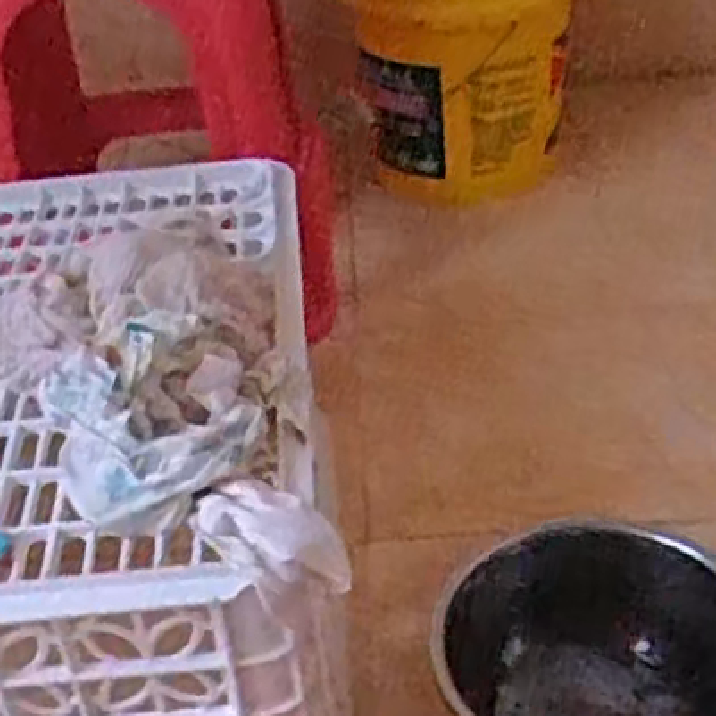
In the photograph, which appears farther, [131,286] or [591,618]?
[591,618]

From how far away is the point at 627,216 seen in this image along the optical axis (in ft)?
4.714

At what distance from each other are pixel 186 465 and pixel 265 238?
12.14 inches

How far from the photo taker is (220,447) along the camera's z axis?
1.898 ft

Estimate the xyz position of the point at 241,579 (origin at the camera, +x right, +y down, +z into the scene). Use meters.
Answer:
(-0.055, 0.104, 0.518)

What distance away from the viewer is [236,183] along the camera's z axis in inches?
35.86

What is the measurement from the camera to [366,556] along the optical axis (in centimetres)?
89.6

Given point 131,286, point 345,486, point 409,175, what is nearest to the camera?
point 131,286

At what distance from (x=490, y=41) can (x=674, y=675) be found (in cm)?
81.0

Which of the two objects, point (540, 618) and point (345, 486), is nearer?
point (540, 618)

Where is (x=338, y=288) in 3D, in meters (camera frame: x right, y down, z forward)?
(-0.023, -0.076, 1.241)

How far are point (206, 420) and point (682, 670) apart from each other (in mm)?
395

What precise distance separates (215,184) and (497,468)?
0.343 m

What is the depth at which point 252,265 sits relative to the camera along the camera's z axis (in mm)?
800

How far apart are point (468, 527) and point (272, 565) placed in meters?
0.436

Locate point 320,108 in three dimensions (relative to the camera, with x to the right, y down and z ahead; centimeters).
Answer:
(-4.6, -29.9, 134.9)

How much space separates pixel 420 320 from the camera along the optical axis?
1182 mm

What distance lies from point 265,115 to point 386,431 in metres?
0.516

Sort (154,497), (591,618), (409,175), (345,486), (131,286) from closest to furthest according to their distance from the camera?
(154,497)
(131,286)
(591,618)
(345,486)
(409,175)

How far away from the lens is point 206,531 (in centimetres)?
54.6

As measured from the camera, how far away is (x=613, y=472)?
3.218 ft

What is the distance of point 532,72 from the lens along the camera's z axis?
1.347 metres

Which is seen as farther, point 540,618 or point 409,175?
point 409,175
